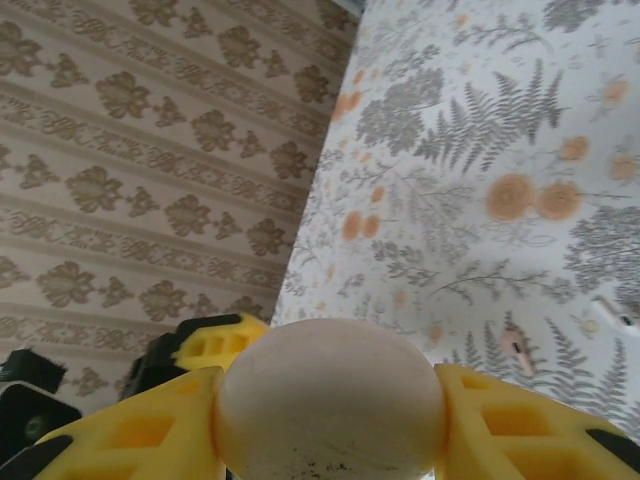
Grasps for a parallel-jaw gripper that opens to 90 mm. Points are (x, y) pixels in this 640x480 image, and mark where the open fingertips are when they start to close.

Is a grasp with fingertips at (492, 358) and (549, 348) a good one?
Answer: Yes

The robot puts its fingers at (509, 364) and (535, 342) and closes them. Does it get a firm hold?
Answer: Yes

